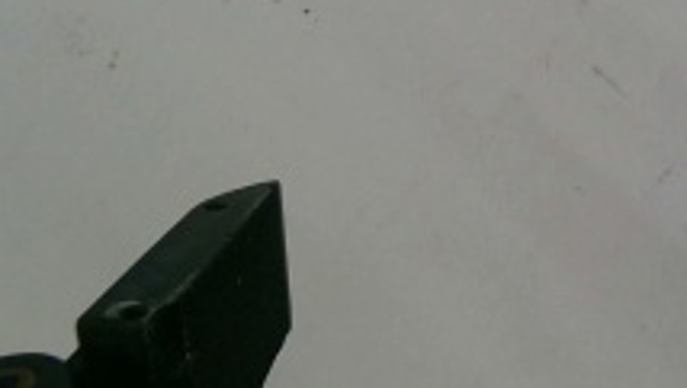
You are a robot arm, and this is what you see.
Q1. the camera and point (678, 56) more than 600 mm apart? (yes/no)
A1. No

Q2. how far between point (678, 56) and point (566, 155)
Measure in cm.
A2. 5.3 cm

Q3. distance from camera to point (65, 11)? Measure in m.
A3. 0.306 m

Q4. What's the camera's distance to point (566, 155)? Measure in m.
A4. 0.239 m

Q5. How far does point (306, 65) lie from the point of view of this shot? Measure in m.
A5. 0.272 m

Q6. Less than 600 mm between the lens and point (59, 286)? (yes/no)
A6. Yes

